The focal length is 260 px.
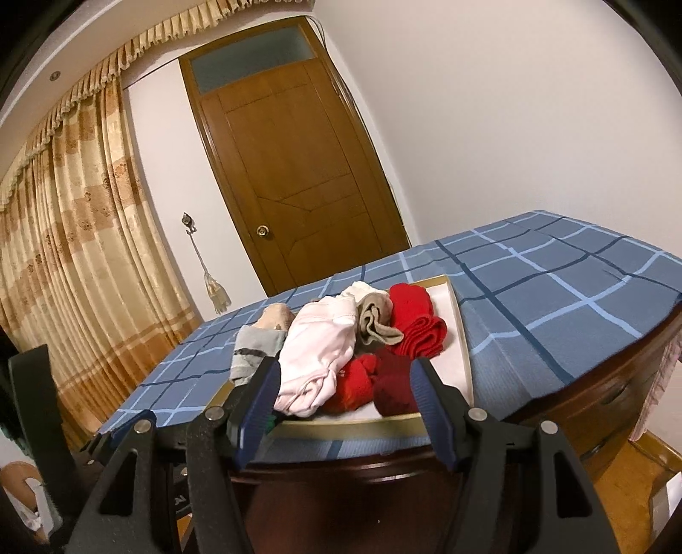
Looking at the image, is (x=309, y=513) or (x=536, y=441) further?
(x=309, y=513)

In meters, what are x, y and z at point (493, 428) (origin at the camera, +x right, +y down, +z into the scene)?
(0.046, 0.041, 0.064)

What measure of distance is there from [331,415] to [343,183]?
1.38m

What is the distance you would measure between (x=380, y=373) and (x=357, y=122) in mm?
1542

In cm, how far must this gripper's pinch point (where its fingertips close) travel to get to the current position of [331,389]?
8.2

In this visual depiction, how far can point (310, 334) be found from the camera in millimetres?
252

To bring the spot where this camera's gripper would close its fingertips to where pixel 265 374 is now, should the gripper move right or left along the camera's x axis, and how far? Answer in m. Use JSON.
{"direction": "left", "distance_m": 0.032}

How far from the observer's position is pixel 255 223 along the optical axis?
134.7 cm

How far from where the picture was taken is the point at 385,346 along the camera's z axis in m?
0.26

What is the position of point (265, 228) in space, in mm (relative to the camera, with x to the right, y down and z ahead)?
(-431, -360, 1366)

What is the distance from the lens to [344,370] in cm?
22.7

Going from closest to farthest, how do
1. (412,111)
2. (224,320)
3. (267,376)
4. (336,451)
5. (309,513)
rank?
(267,376)
(309,513)
(336,451)
(224,320)
(412,111)

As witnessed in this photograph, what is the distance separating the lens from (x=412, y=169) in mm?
1229

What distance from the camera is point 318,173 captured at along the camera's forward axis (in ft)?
4.43

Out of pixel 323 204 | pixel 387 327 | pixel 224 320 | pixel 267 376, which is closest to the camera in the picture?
pixel 267 376

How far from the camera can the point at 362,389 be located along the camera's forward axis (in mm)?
214

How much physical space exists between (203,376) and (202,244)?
1.10 metres

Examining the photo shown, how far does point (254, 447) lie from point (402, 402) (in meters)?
0.14

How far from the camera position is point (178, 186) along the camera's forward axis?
1.18 metres

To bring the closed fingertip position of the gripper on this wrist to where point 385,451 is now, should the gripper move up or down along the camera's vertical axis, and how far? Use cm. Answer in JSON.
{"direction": "down", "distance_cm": 9.0}

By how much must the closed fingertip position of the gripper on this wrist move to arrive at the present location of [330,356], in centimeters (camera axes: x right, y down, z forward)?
(-1.3, 1.9, 9.9)

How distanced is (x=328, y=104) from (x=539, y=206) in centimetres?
127.3

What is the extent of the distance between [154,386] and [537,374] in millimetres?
697

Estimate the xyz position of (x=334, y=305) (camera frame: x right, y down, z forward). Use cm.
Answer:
(-1.0, 1.2, 28.7)

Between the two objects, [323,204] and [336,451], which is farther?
[323,204]

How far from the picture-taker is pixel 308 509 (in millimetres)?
159

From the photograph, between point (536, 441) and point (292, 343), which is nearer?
point (536, 441)
